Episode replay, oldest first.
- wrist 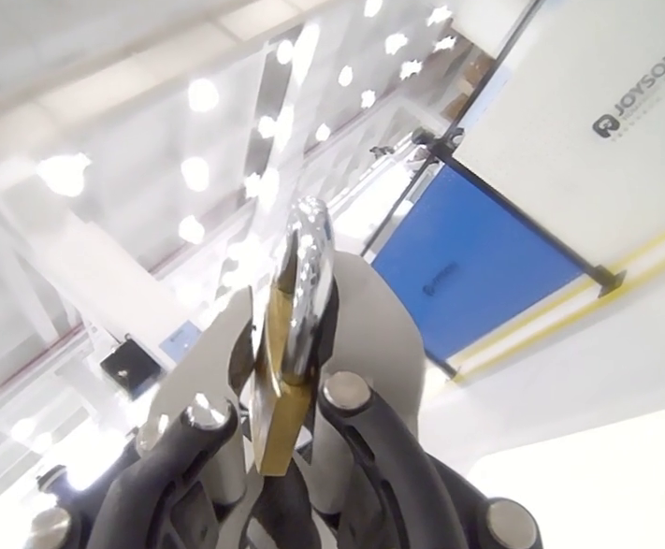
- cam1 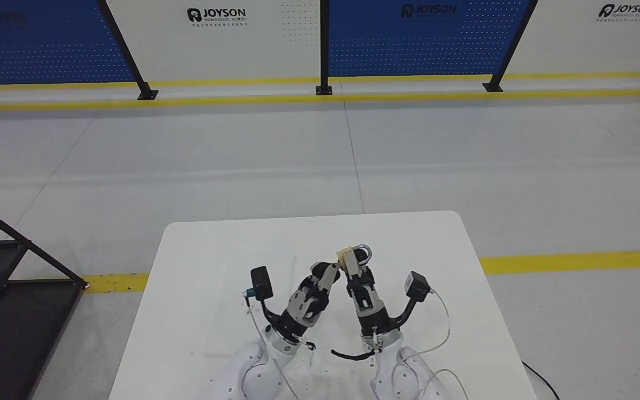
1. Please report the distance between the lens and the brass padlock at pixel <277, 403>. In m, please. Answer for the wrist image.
0.12
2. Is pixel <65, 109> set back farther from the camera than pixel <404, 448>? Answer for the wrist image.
Yes
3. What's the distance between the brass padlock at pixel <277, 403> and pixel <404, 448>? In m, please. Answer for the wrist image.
0.04
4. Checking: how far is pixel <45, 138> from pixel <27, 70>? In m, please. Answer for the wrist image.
0.66
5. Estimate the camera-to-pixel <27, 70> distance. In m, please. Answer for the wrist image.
3.92
